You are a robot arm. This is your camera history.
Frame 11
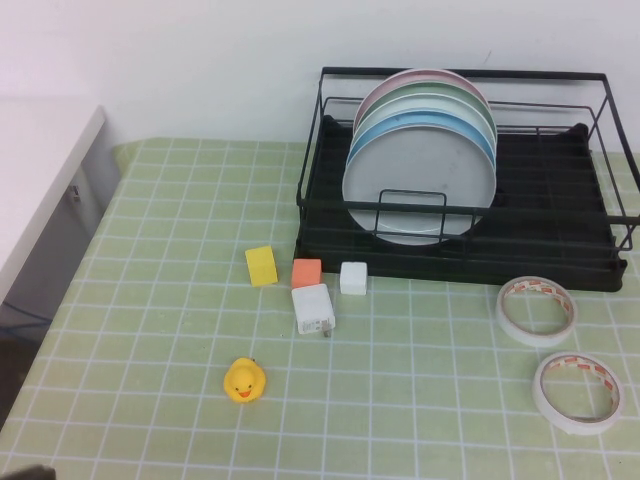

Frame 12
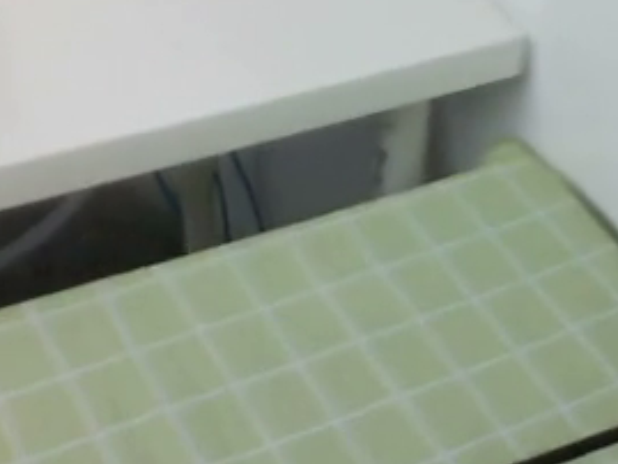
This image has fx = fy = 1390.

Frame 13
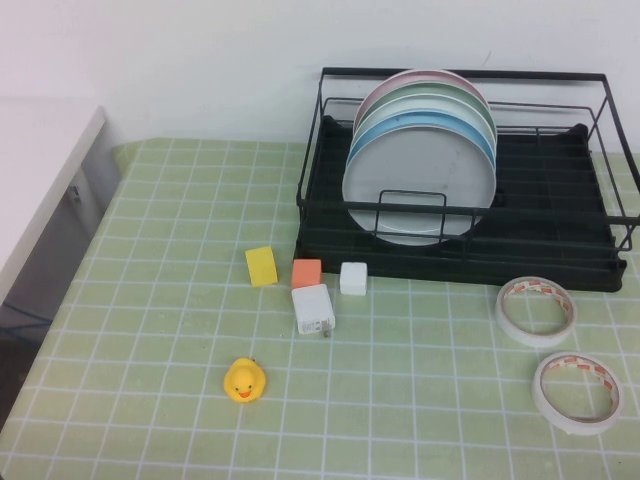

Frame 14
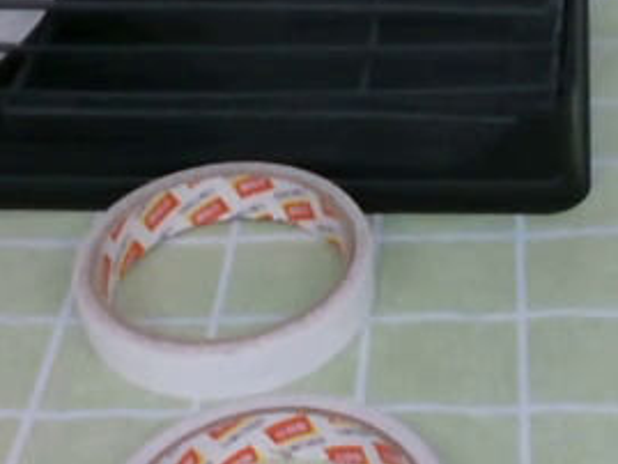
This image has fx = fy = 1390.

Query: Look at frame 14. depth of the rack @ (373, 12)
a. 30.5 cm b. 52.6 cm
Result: b. 52.6 cm
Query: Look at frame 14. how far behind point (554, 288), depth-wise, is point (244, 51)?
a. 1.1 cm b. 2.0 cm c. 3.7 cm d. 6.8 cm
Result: d. 6.8 cm
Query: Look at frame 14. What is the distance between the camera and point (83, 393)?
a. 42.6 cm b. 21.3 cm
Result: a. 42.6 cm
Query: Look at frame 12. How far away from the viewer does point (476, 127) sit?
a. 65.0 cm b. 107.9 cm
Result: b. 107.9 cm
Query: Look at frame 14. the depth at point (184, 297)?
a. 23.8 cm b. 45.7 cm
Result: b. 45.7 cm
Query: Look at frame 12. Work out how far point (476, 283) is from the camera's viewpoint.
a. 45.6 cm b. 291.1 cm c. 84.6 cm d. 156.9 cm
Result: c. 84.6 cm
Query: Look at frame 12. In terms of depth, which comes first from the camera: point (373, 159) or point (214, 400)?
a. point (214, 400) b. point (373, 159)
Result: a. point (214, 400)
